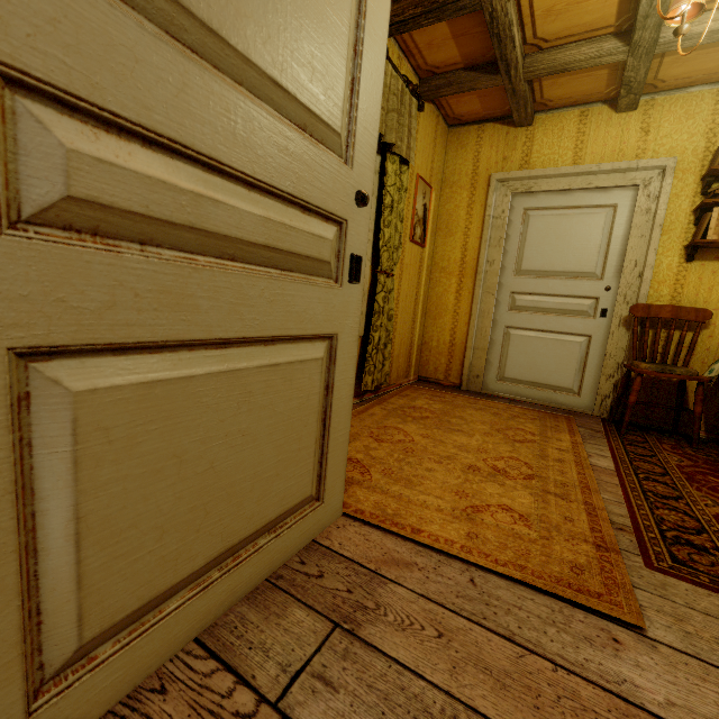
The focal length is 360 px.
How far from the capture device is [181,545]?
0.81m

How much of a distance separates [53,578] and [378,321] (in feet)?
8.68

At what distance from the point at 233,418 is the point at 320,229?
23.2 inches

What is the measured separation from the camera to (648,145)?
3.18 m

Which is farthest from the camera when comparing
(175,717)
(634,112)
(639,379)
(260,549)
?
(634,112)

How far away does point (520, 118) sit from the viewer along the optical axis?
3.52 meters

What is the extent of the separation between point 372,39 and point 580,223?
3236 mm

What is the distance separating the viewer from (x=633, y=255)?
330cm

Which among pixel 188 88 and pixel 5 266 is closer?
pixel 5 266

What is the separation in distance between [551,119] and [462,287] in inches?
70.1

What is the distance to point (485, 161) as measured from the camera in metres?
3.87

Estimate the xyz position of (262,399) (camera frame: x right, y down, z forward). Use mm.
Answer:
(-257, 106, 952)

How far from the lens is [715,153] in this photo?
2.91 metres

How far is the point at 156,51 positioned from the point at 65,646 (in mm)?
1043

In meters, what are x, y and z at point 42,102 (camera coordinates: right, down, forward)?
(-0.45, -0.36, 0.51)

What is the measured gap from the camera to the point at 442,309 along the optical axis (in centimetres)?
424

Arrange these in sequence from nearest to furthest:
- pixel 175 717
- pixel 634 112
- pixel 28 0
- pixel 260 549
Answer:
1. pixel 28 0
2. pixel 175 717
3. pixel 260 549
4. pixel 634 112

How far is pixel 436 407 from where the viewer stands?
10.7ft

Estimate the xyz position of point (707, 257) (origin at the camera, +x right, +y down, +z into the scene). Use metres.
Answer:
(2.95, -0.86, 3.05)

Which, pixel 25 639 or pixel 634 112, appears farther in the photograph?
pixel 634 112

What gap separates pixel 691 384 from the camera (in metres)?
3.18

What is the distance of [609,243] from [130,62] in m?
4.02

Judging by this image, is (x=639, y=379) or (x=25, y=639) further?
(x=639, y=379)
